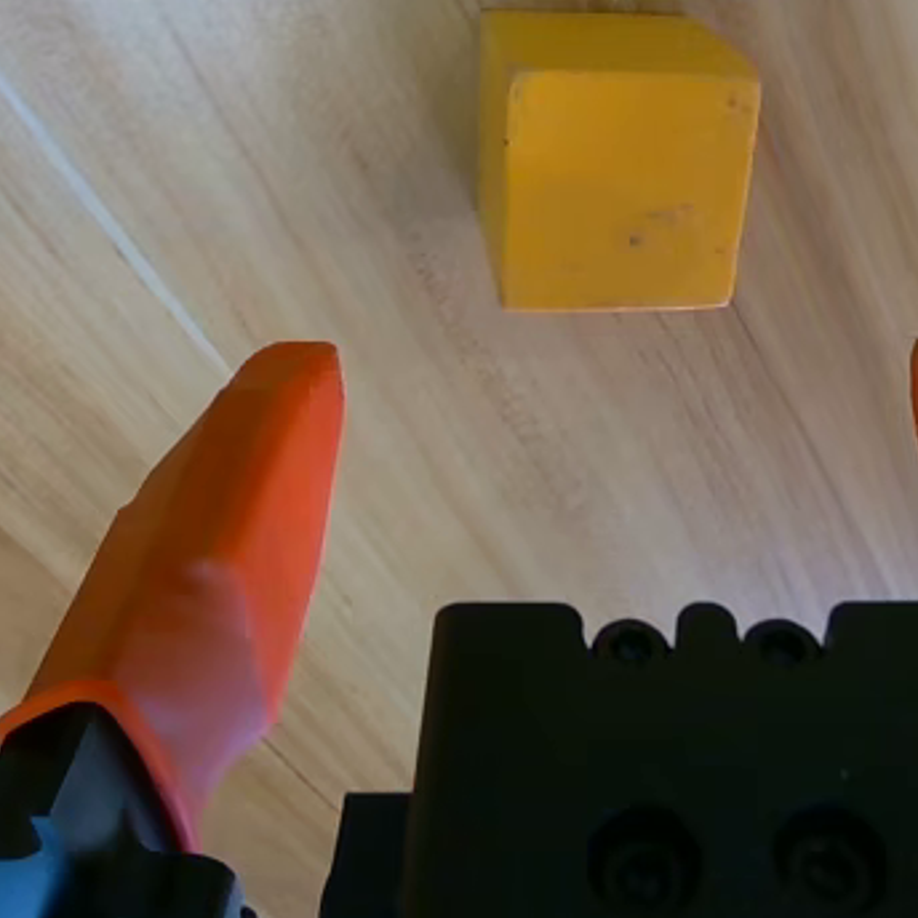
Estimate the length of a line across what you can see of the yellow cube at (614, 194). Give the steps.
True size ≈ 5.1 cm
Endpoints: (610, 311), (621, 15)
Size in the image = √((621 - 610)² + (311 - 15)²) = 296 px
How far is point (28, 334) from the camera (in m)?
0.198
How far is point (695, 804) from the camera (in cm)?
6.7
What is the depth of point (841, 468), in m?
0.254
